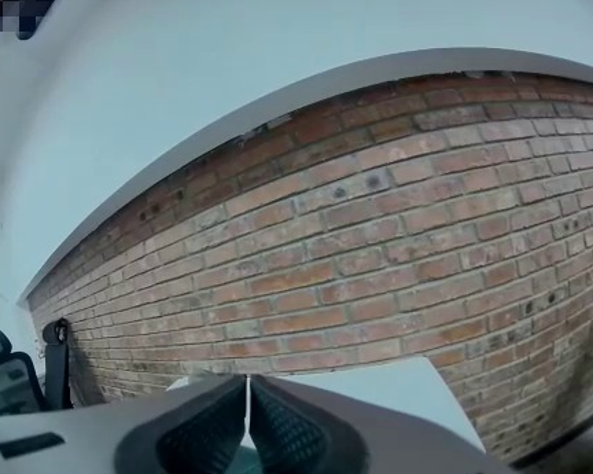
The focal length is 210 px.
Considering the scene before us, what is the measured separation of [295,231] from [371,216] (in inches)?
7.43

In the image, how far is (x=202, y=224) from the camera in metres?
0.589

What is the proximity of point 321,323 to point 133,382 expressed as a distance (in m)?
0.944

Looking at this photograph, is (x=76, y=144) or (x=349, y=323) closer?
(x=349, y=323)

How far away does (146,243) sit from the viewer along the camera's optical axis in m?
0.628

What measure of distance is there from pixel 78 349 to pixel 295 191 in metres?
1.584

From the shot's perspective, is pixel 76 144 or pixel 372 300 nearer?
pixel 372 300

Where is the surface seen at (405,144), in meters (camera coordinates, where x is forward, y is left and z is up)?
(0.508, -0.278, 0.233)

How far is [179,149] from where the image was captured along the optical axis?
0.473 m

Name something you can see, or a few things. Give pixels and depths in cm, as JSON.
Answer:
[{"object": "brick wall", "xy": [423, 241], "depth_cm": 49.2}]

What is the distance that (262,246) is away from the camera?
1.817ft

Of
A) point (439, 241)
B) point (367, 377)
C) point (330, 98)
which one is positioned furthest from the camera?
point (330, 98)

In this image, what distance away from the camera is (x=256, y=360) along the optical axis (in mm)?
541

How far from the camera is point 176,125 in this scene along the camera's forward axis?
456 mm

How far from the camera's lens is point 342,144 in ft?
1.748

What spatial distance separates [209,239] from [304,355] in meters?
0.434

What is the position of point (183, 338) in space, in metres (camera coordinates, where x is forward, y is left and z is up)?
(0.587, 0.384, -0.348)

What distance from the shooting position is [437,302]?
47.8cm
